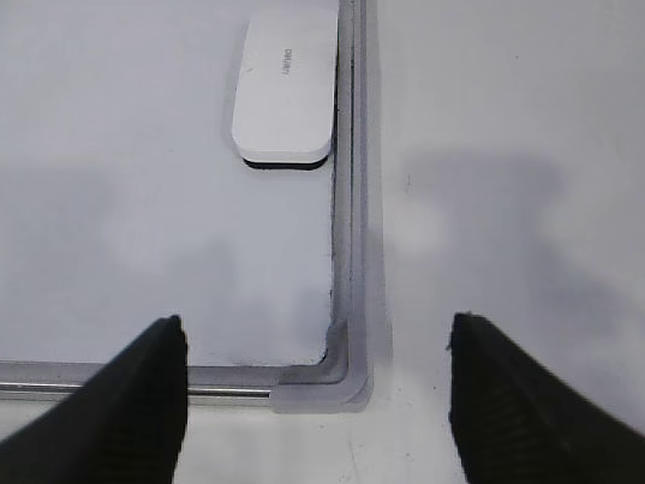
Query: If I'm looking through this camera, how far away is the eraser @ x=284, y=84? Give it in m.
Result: 0.374 meters.
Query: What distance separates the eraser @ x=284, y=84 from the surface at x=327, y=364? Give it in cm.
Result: 18.3 centimeters or so.
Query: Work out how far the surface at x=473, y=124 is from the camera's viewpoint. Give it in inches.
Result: It's 15.3 inches away.
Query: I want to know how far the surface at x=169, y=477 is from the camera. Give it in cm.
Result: 11.1 centimeters.
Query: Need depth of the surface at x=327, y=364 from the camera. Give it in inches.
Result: That's 11.4 inches.
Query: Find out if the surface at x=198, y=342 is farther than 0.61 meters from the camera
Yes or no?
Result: no
